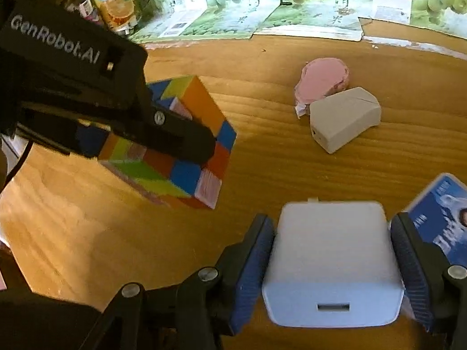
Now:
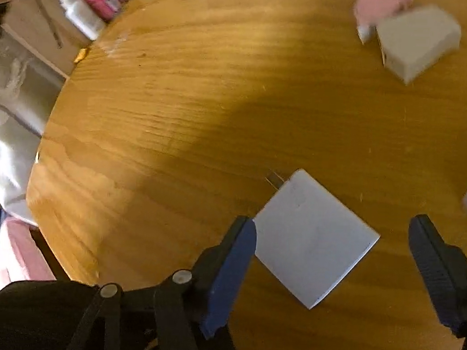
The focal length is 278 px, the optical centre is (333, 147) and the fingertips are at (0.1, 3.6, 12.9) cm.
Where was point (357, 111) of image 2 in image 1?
[286, 176]
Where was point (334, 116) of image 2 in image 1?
[268, 179]
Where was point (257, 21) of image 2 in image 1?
[218, 92]
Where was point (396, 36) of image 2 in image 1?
[322, 114]
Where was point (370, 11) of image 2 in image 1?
[308, 92]
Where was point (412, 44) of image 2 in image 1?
[334, 121]
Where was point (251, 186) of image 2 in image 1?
[198, 232]
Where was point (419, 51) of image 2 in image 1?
[339, 127]
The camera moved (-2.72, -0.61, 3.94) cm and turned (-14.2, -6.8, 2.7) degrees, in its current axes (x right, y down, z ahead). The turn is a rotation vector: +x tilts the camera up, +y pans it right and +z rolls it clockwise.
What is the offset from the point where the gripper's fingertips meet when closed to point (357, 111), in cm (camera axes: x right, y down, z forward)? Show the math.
Same point in image 1: (286, 176)
Lens distortion: small
Without the rotation = (286, 176) rotated by (14.2, 6.8, -2.7) degrees = (319, 108)
Parallax in x = 319 − 357 = -38 px
Pixels from centre = 319 − 333 = -14 px
Depth = (focal length × move right − pixels from centre × move ahead) / parallax = (278 × (-2.72) − (-14) × 3.94) / (-38) = (-756.16 − (-55.16)) / (-38) = -701 / (-38) = 18.4 cm
Right of the camera = (x − centre x) × depth / focal length = (357 − 333) × 18.4 / 278 = 1.6 cm
Down from the camera = (y − centre y) × depth / focal length = (111 − 147) × 18.4 / 278 = -2.4 cm
Offset = (right, down, depth) − fingertips = (1.6, -2.4, 18.4) − (0.1, 3.6, 12.9) = (1.5, -6.0, 5.5) cm
Between the fingers? no
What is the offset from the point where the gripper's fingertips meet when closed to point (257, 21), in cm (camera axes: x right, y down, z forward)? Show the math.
Same point in image 1: (218, 92)
Lens distortion: too large to triangulate
Depth ≈ 23.8 cm
Right of the camera ≈ -7.3 cm
Down from the camera ≈ -12.0 cm
Offset = (right, down, depth) − fingertips = (-7.3, -12.0, 23.8) − (0.1, 3.6, 12.9) = (-7.4, -15.6, 10.9) cm
Between the fingers? no
